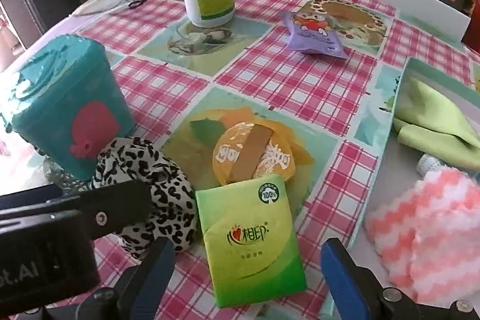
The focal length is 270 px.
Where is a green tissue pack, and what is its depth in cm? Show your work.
Pixel: (253, 237)
Endpoints: (205, 251), (294, 231)
Size in pixels = √((294 − 205)² + (251 − 231)²) = 91 px
Real size ≈ 4.6 cm
Distance from the camera = focal length × real size ÷ size in pixels = 270 × 4.6 ÷ 91 = 13.6 cm
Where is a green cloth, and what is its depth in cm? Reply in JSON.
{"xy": [436, 128], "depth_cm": 15.7}
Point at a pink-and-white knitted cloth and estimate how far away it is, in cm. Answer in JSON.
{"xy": [458, 233], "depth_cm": 11.5}
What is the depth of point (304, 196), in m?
0.168
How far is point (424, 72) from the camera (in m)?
0.198
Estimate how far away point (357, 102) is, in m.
0.208
